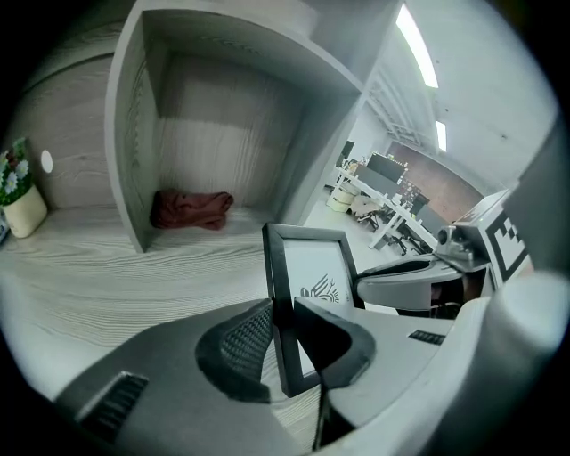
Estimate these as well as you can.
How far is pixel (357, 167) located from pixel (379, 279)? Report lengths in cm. 244.7 centimetres.
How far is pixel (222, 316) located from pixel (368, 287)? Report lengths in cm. 13.2 centimetres.
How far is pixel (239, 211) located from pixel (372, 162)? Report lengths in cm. 239.3 centimetres.
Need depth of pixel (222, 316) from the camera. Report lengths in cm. 6.6 centimetres.
